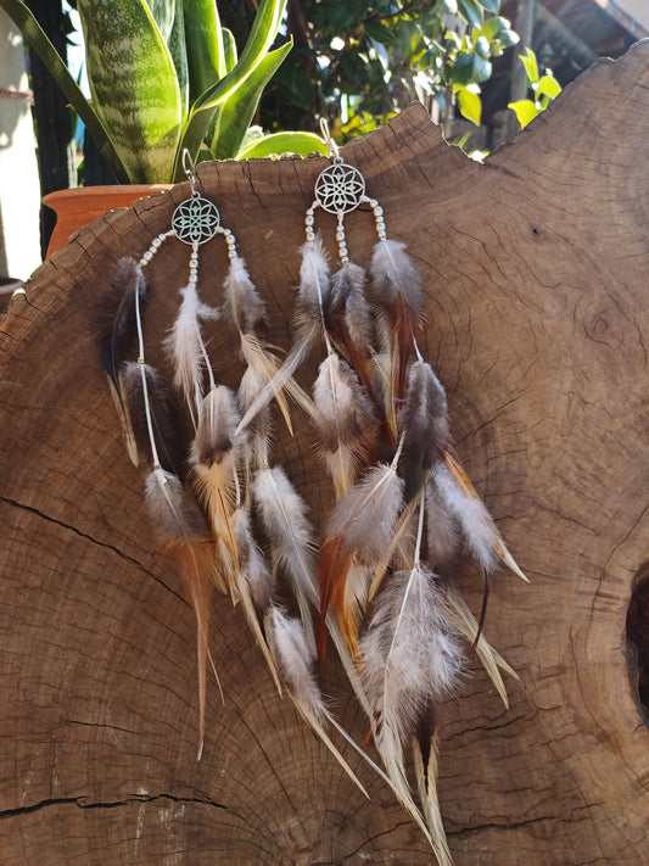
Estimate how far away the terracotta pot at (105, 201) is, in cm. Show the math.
Edge pixels: (46, 257), (171, 184)
Physical size ≈ 7.3 cm
Size in pixels = √((171 - 46)² + (257 - 184)²) = 145 px
Focal length ≈ 680 px
Distance = focal length × physical size / size in pixels = 680 × 7.3 / 145 = 34.2 cm
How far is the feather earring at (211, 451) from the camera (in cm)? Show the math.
Edge pixels: (185, 152), (200, 757)
Physical size ≈ 24.6 cm
Size in pixels = √((200 - 185)² + (757 - 152)²) = 605 px
Distance = focal length × physical size / size in pixels = 680 × 24.6 / 605 = 27.6 cm
